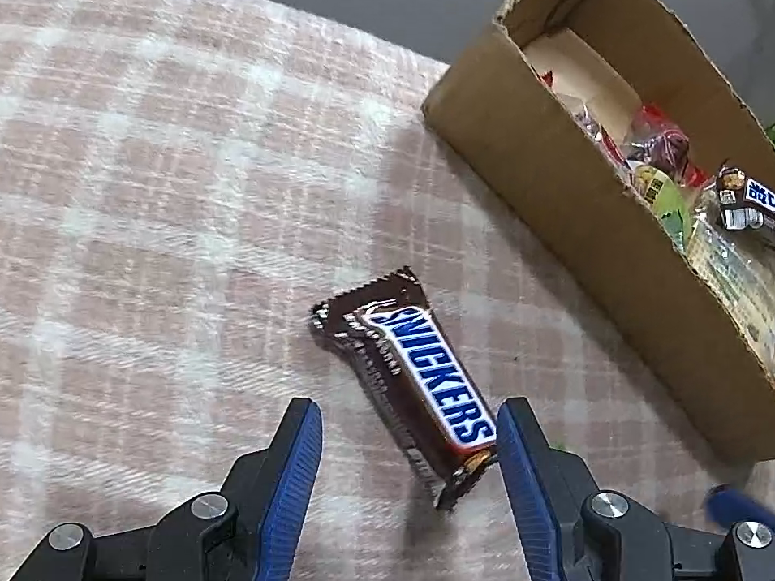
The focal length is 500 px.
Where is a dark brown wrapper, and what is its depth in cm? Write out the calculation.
Location: (385, 326)
Endpoints: (354, 289), (483, 472)
Size in the image = sqrt((483 - 354)^2 + (472 - 289)^2) = 224 px
Actual size ≈ 7.3 cm
Depth = focal length * actual size / size in the image = 500 * 7.3 / 224 = 16.3 cm
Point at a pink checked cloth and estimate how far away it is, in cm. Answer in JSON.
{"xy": [64, 217], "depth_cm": 13.4}
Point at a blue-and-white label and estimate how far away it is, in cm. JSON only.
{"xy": [425, 352], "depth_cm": 15.4}
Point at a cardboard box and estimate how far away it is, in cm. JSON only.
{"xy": [583, 23], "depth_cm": 27.6}
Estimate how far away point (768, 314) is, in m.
0.214
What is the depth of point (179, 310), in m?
0.144
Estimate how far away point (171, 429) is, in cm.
13.2
